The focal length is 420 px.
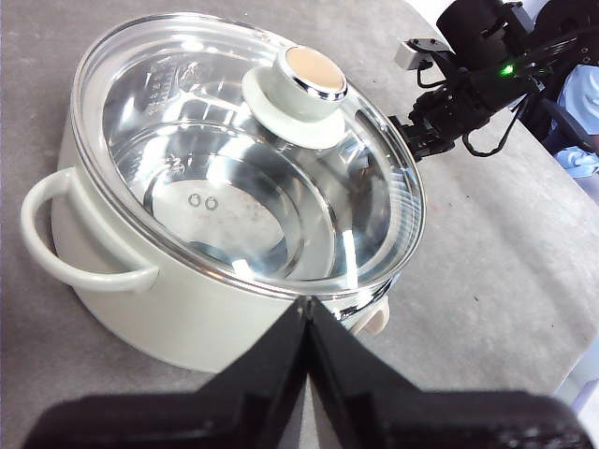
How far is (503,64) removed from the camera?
40.0 cm

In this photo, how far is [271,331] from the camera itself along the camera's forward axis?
0.342ft

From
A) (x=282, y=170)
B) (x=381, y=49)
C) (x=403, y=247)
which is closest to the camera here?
(x=403, y=247)

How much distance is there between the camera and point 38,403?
10.42 inches

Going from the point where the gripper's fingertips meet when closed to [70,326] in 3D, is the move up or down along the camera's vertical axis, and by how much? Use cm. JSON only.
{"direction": "down", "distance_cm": 4.2}

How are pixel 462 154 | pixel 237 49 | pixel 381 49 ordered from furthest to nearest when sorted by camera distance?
pixel 381 49 → pixel 462 154 → pixel 237 49

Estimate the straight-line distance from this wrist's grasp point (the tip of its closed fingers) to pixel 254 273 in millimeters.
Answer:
104

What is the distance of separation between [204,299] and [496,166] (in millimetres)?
657

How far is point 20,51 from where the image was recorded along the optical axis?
0.421 m

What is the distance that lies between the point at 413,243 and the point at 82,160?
20.1cm

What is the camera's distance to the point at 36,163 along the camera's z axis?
0.360 metres

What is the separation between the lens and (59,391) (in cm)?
27.4

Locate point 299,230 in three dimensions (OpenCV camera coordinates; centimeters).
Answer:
(-0.6, 0.5, 39.8)

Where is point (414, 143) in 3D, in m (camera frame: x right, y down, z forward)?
(0.118, -0.090, 0.467)

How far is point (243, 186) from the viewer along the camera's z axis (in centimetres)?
41.2

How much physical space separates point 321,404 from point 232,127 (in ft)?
1.050

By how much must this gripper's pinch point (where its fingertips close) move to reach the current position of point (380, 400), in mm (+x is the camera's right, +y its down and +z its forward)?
(9, -7, -68)

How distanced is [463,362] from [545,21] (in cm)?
33.5

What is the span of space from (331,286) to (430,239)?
33.0cm

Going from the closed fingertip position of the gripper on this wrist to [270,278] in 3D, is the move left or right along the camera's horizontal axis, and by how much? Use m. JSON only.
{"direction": "left", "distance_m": 0.020}

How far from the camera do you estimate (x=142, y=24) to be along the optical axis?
0.293 metres

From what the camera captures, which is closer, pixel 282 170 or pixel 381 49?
pixel 282 170

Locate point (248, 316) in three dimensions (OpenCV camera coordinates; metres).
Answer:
(-0.032, 0.050, 0.233)

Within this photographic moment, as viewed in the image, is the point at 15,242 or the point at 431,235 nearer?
the point at 15,242

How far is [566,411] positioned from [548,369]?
0.523 m

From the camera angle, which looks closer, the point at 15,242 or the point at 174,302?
the point at 174,302

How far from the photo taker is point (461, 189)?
0.641m
